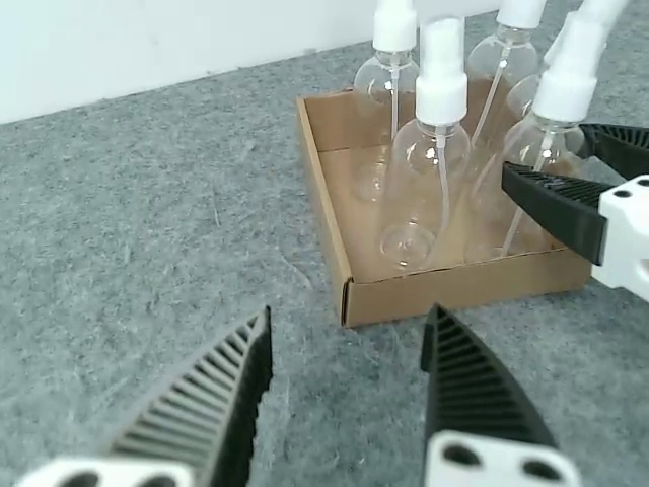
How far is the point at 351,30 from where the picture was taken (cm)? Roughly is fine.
It's 46 cm away.
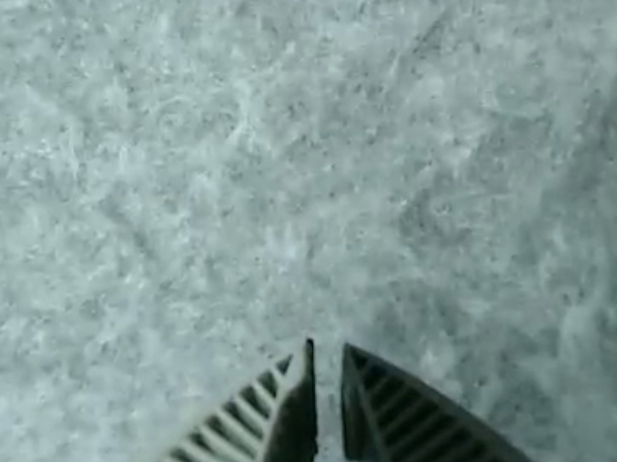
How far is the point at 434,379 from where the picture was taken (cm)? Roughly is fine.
It's 15 cm away.
